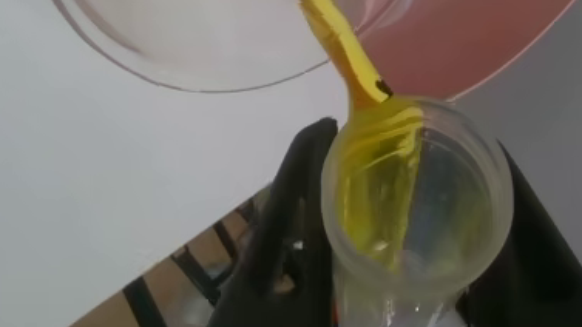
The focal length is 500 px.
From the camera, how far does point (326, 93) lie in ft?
1.081

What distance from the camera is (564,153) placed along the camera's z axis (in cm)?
42.2

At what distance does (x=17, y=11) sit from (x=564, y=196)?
1.399ft

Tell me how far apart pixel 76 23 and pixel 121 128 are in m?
0.067

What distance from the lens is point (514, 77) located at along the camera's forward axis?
43.9 centimetres

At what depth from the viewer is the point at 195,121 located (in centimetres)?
28.1

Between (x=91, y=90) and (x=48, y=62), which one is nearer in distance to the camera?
(x=48, y=62)

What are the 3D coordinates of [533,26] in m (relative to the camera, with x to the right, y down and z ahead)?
(0.125, -0.071, 0.246)

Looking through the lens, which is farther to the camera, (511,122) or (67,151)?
(511,122)

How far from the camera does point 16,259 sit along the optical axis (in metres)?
0.294

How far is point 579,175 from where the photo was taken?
0.415 m

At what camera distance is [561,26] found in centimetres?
40.5

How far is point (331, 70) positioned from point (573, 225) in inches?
11.02

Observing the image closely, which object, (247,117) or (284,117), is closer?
(247,117)

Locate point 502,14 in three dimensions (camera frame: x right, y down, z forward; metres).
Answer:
(0.111, -0.078, 0.251)

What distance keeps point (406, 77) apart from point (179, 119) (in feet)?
0.396

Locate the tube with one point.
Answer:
(419, 210)

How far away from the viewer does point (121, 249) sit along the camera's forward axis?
34.4 cm
